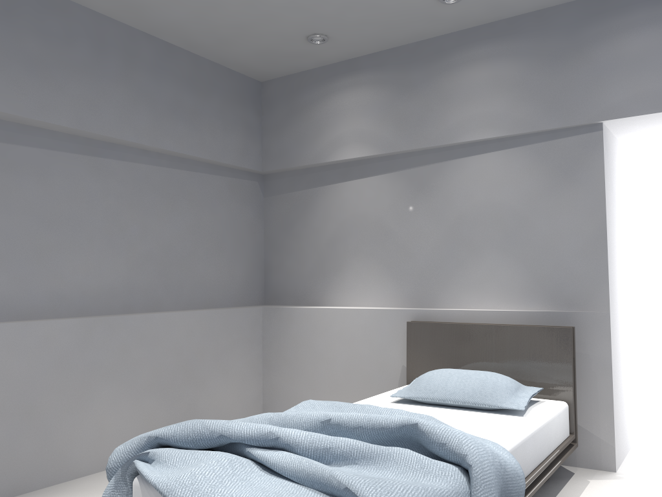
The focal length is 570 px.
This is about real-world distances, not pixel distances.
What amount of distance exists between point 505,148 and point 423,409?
68.9 inches

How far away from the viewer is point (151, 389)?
3.65 metres

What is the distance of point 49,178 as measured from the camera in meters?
3.34

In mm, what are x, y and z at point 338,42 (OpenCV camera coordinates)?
(52, -1431, 3984)

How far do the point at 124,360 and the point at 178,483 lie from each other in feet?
6.24

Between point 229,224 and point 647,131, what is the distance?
2.97m

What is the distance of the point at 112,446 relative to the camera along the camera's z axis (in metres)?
3.42

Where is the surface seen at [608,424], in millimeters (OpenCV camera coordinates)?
(1580, 999, 3262)

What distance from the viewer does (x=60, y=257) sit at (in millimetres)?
3370

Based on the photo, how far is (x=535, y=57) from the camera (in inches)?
139

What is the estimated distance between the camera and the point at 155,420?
3658 mm

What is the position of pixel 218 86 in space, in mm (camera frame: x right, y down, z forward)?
(-849, -1226, 4341)

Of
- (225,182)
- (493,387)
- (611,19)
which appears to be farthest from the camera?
(225,182)

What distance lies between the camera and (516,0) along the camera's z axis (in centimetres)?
342

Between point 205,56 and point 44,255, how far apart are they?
1.86 m

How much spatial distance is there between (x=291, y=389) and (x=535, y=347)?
184 centimetres

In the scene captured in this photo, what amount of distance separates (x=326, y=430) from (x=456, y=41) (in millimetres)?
2760

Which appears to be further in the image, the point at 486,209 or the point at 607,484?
the point at 486,209

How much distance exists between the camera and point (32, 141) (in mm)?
3264

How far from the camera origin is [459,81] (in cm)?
380

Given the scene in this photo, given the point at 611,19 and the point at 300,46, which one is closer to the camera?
the point at 611,19

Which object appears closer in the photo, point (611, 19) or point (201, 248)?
point (611, 19)

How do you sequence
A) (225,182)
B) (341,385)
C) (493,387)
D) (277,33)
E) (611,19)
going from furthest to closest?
(225,182) → (341,385) → (277,33) → (611,19) → (493,387)
